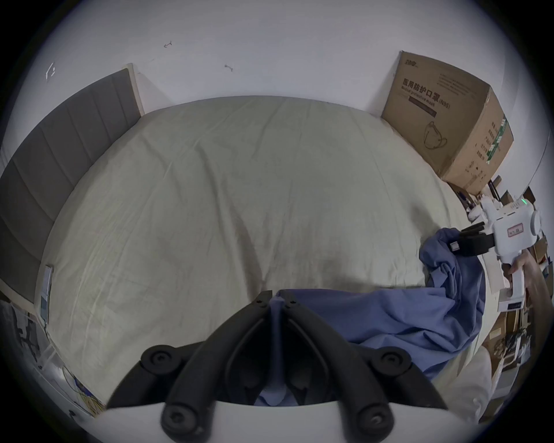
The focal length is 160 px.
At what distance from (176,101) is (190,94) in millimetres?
99

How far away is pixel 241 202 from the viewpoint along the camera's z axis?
266mm

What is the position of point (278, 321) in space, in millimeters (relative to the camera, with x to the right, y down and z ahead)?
(0, 60, 87)

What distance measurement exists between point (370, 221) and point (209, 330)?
11.84 inches

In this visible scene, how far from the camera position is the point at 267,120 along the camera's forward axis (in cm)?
47.1

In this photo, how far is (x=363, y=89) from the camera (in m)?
0.652

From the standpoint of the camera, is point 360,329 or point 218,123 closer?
point 360,329

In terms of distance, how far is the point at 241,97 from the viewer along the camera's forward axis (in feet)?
2.176

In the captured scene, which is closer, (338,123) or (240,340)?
(240,340)

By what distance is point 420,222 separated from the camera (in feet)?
0.903

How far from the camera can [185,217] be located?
24.2 cm

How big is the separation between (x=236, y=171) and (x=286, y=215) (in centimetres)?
14.2

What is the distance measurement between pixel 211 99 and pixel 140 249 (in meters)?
0.843

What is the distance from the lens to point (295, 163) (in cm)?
33.9

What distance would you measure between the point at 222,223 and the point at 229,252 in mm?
51

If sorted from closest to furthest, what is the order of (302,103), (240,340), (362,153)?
(240,340)
(362,153)
(302,103)

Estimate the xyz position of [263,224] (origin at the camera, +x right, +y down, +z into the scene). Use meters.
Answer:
(-0.021, 0.004, 0.246)

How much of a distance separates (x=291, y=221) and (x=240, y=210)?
0.082 meters

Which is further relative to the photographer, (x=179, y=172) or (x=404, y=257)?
(x=179, y=172)

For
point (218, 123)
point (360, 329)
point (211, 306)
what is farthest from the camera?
point (218, 123)

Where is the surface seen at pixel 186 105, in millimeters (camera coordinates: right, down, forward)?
(-468, -603, 624)

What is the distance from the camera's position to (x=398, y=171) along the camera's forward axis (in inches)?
14.86

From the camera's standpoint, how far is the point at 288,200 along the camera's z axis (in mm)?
275
